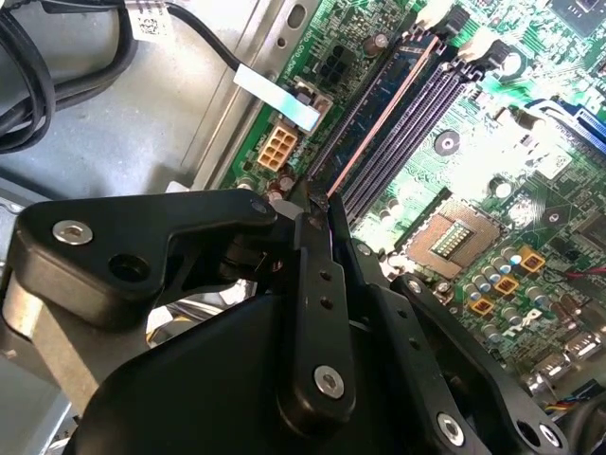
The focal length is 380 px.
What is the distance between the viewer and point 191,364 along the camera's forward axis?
0.208 feet

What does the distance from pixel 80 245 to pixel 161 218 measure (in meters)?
0.02

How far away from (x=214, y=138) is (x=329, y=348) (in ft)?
0.45

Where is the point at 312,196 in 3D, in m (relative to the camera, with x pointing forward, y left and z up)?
(0.148, -0.004, 0.012)

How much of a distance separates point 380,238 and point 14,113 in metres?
0.18

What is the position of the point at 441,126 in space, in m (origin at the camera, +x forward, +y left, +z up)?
(0.168, -0.063, 0.045)

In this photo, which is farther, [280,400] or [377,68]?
[377,68]

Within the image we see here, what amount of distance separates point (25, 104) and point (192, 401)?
0.16m

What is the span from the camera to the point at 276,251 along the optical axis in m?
0.12

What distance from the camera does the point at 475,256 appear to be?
0.666 feet

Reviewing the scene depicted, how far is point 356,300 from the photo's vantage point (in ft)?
0.35

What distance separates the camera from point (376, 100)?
15.1cm

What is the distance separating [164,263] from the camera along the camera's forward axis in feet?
0.24

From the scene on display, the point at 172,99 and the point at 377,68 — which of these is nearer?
the point at 377,68

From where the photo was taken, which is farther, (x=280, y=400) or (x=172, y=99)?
(x=172, y=99)

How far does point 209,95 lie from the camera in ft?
0.57

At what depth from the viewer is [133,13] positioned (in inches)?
5.02

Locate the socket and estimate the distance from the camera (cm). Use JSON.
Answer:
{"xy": [455, 238], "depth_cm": 19.8}
